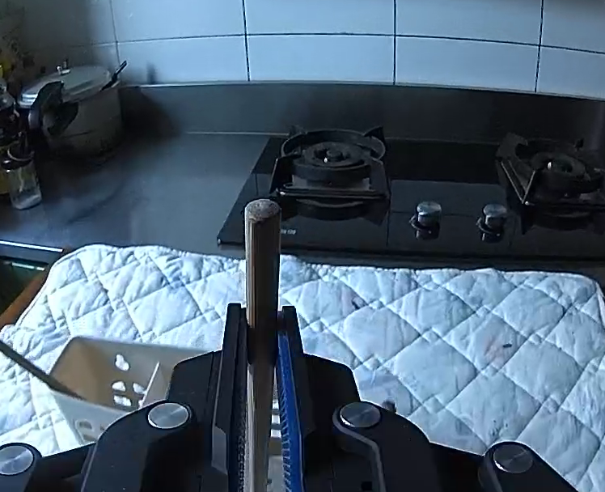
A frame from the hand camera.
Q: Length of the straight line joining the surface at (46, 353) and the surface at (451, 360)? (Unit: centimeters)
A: ~44.9 centimeters
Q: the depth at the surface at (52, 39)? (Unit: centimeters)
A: ~107.9 centimeters
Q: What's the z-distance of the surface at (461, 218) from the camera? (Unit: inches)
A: ~31.0 inches
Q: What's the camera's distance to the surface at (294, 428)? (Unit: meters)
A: ~0.084 meters
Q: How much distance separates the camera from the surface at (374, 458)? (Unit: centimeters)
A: ~7.5 centimeters
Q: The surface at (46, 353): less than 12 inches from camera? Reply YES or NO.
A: NO
